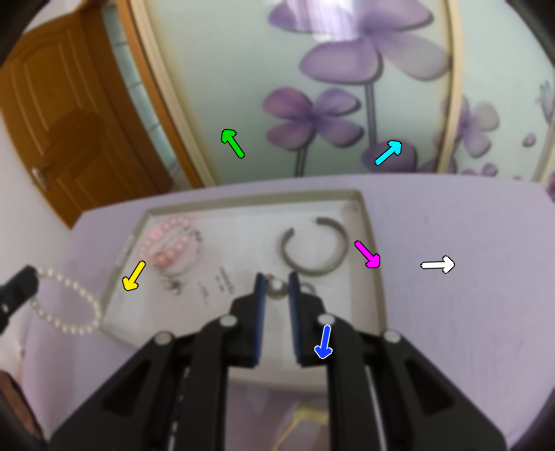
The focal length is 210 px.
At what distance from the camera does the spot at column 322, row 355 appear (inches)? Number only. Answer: 2.6
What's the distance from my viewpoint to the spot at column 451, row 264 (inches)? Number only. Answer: 6.4
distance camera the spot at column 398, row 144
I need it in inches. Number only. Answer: 21.4
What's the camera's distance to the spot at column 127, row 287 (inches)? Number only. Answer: 8.7
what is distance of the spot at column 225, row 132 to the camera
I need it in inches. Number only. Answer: 23.4
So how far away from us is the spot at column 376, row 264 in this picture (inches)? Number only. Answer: 6.4
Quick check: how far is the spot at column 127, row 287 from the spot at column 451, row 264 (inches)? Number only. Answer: 15.0
